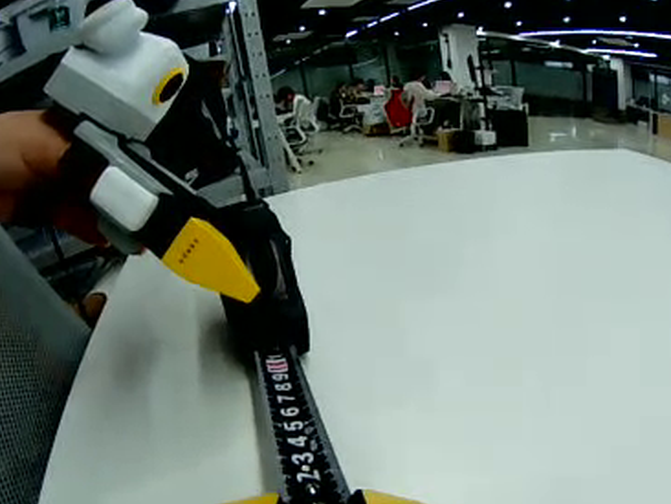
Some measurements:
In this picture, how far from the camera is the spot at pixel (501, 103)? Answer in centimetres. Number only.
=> 476.7
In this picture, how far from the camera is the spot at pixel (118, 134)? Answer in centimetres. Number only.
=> 18.7
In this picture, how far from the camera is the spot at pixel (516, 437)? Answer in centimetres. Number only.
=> 14.8
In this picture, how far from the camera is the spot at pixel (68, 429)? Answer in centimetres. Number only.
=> 18.0
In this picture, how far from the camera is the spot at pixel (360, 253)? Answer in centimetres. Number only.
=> 35.2
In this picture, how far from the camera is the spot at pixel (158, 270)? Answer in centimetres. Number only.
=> 39.7
